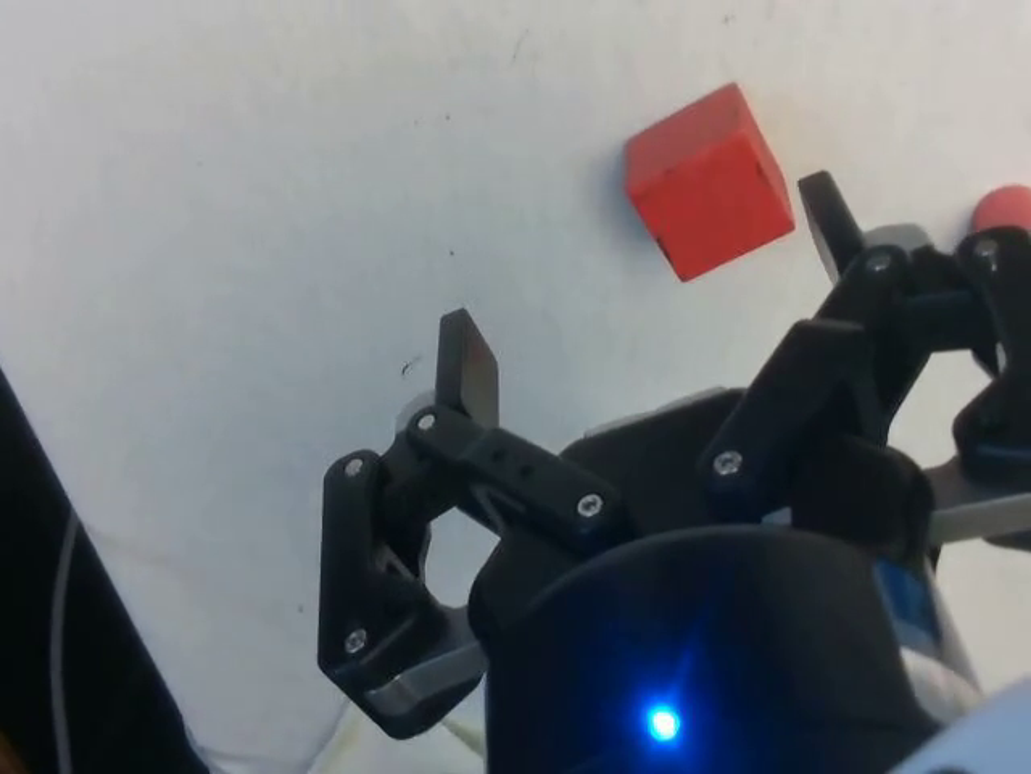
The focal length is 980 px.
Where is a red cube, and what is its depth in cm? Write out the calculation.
Position in the image: (706, 189)
Edges: (671, 116), (740, 255)
Size in pixels = √((740 - 671)² + (255 - 116)²) = 155 px
True size ≈ 6.4 cm
Depth = focal length × true size / size in pixels = 980 × 6.4 / 155 = 40.5 cm
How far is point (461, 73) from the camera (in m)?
0.406
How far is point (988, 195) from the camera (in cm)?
41.5
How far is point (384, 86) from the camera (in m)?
0.413
